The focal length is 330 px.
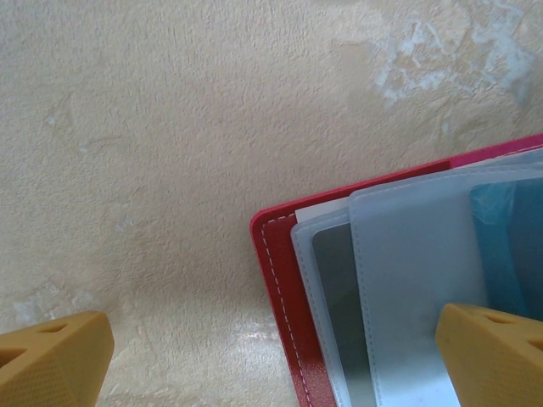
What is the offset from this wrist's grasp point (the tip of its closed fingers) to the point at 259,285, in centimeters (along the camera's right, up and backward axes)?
(-0.4, 0.9, -0.7)

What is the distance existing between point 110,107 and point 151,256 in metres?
0.045

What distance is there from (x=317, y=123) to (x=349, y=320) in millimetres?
58

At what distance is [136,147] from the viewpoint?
94 millimetres

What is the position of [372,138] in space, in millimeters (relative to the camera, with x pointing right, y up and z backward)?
(29, 18, -92)

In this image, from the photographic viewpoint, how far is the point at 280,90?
9.1cm

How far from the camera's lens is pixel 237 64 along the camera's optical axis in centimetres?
9.0

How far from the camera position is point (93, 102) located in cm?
9.2

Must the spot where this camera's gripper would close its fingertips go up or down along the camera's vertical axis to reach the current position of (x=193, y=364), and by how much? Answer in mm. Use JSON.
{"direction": "down", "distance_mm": 18}

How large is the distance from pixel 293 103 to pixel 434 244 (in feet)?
0.183

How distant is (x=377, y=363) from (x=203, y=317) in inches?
2.16

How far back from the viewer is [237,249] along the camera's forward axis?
99 millimetres

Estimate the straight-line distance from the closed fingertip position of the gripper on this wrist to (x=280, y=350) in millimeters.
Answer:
17

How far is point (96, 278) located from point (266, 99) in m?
0.075

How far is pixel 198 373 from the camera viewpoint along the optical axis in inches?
4.18

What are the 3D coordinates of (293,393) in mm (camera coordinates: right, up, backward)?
(8, -63, -107)

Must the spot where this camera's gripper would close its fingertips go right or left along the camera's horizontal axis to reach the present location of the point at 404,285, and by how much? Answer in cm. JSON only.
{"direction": "right", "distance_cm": 3.8}

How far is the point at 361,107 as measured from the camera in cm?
9.1

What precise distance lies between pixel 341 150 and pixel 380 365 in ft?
0.213

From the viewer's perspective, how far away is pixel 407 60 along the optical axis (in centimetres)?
8.9

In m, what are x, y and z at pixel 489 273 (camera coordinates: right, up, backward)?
(0.061, -0.020, -0.091)

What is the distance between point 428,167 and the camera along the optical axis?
0.092 metres
